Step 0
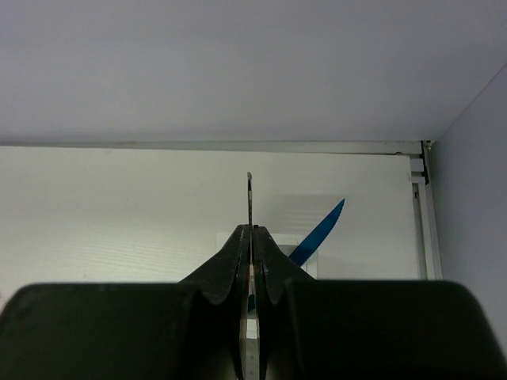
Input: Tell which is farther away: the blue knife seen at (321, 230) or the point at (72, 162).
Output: The point at (72, 162).
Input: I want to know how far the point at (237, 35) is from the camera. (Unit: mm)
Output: About 313 millimetres.
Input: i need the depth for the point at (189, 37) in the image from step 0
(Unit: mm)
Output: About 319 millimetres.
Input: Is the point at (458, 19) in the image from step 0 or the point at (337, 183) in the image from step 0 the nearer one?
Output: The point at (458, 19) in the image from step 0.
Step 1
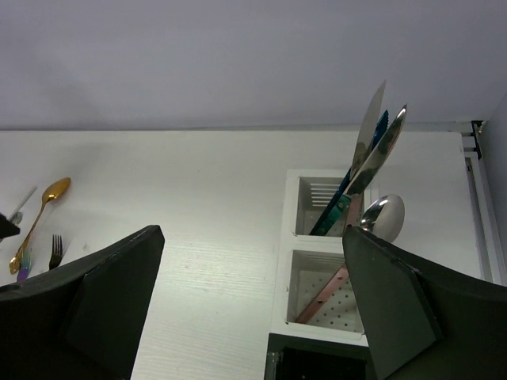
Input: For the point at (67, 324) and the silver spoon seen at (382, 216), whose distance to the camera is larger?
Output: The silver spoon seen at (382, 216).
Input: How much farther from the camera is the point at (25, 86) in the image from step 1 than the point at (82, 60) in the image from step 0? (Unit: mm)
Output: 250 millimetres.
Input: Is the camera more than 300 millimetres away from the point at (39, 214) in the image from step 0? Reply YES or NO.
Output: YES.
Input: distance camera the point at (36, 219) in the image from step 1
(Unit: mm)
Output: About 608 millimetres.
